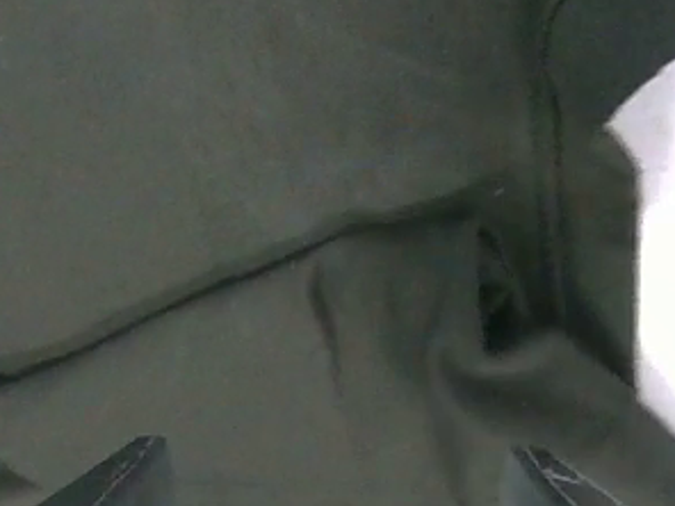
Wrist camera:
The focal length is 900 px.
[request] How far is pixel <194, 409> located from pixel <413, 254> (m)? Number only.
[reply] 0.08
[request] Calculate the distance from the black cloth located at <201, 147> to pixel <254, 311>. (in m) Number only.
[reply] 0.04
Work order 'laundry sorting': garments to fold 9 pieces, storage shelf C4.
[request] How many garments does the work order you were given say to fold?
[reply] 9 pieces
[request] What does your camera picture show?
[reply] It shows a close-up of dark, creased fabric with a bright white patch at the right edge and two gripper fingertips at the bottom.
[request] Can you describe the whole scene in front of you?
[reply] A dark, greenish-grey or blackish piece of fabric fills most of the view, with a long fold or seam running across it and some wrinkles towards the right. A bright white area shows at the right edge, and the tips of two dark gripper fingers reach in from the bottom corners.
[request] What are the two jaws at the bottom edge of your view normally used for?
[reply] Gripping and holding objects
